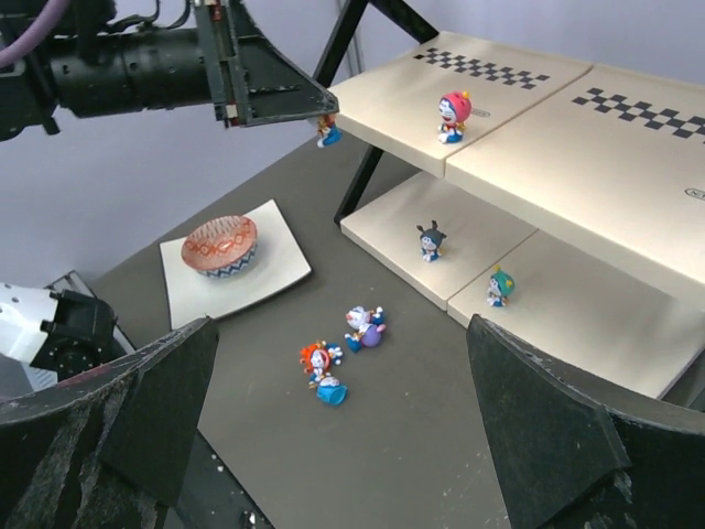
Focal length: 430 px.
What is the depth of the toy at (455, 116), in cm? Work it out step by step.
Actual span: about 4.6 cm
Edge pixels: (455, 92), (455, 142)
Span in the image = 142 - 92 = 50 px
Depth = focal length * actual span / span in the image = 430 * 4.6 / 50 = 39.6 cm
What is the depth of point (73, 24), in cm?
29.4
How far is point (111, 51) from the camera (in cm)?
30.8
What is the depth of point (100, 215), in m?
0.749
